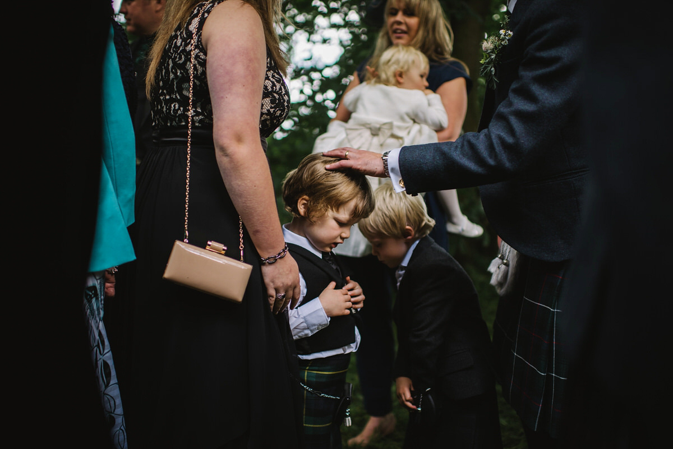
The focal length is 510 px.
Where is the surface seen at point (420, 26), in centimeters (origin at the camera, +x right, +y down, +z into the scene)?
(50, -118, 306)

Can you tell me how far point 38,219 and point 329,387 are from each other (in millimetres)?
1321

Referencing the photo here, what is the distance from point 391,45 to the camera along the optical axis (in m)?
3.23

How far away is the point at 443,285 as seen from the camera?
2.18m

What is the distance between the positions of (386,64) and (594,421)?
2243mm

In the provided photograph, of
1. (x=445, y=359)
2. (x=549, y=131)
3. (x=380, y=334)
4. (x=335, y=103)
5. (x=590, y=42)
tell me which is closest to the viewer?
(x=590, y=42)

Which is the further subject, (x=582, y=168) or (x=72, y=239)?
(x=582, y=168)

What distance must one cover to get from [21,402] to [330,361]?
121 centimetres

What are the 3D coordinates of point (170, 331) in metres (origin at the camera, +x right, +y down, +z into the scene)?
(-0.47, 0.31, 1.46)

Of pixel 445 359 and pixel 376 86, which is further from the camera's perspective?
pixel 376 86

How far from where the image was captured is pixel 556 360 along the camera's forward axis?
1.57 metres

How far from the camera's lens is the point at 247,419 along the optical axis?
147 centimetres

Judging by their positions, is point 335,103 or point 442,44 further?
point 335,103

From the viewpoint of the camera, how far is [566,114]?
4.72 feet

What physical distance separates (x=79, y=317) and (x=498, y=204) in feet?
4.19

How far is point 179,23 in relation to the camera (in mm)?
1563

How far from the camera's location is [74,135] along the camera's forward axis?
96cm

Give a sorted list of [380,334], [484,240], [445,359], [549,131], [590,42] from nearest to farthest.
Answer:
[590,42] → [549,131] → [445,359] → [380,334] → [484,240]

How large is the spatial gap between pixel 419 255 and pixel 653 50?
63.1 inches

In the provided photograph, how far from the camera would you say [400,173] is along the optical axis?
1.67 meters

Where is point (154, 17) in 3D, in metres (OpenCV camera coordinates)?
(-1.01, -1.15, 2.84)

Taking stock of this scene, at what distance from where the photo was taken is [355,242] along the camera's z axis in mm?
2652

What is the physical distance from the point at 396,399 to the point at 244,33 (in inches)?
115
